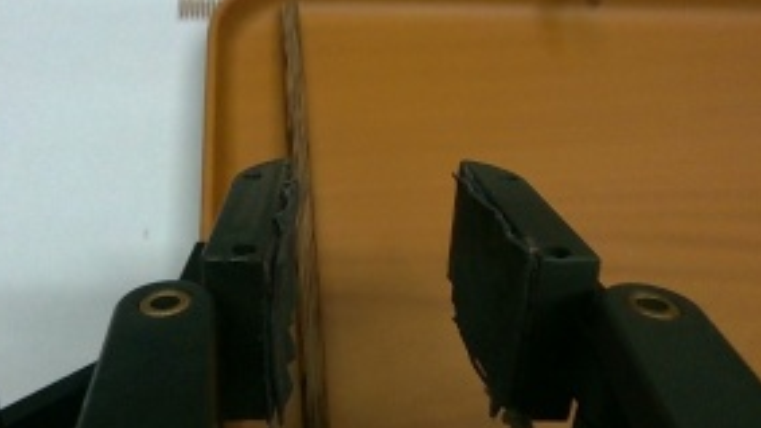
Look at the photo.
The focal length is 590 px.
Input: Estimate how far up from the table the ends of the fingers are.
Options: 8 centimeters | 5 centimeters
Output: 5 centimeters
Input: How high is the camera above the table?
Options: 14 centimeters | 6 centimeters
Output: 14 centimeters
